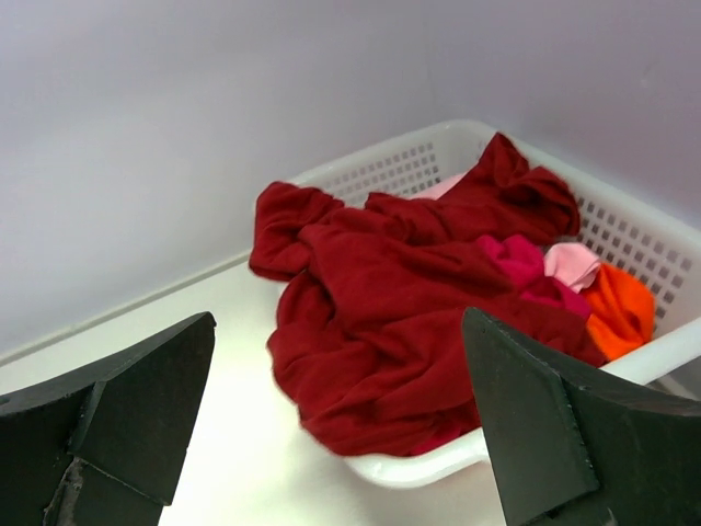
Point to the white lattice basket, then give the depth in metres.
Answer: (647, 235), 0.302 metres
